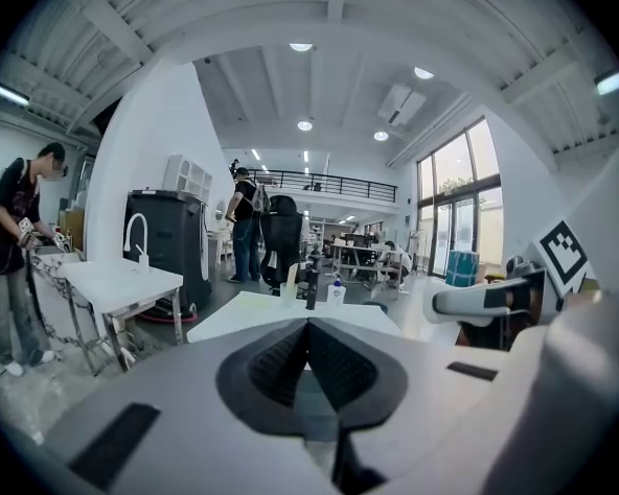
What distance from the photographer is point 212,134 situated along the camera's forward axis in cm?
263.0

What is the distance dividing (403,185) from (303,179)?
410.5cm

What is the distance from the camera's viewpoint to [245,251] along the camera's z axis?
2118mm

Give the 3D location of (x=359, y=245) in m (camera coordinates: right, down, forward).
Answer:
(0.831, -0.024, 2.569)

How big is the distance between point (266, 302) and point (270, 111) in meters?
6.878

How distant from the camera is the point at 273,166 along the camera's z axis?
6.201 m

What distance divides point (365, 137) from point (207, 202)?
20.315 feet

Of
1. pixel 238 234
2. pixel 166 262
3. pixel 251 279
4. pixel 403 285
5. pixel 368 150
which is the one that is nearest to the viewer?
pixel 166 262

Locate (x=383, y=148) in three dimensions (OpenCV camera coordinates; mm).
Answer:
(3099, -4100, 5553)

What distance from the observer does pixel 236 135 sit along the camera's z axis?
5.139 m

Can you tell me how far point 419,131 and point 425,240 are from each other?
3780 mm

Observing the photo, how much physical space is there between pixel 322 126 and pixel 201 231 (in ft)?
20.543

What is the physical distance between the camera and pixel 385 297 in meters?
2.289

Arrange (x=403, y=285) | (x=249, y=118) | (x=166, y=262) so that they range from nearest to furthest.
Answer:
(x=166, y=262)
(x=403, y=285)
(x=249, y=118)

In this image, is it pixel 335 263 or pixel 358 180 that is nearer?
pixel 335 263

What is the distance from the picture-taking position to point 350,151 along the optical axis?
563.6 cm

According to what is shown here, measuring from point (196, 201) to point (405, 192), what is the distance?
669.9cm

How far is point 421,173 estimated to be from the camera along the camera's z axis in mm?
4927

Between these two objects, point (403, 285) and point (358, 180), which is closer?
point (403, 285)

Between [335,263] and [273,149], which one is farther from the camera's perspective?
[273,149]

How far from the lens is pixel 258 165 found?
612.4 centimetres

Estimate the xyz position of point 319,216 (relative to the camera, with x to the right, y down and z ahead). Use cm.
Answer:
(42.5, -131.4, 659.0)

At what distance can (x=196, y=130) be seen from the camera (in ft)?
6.833
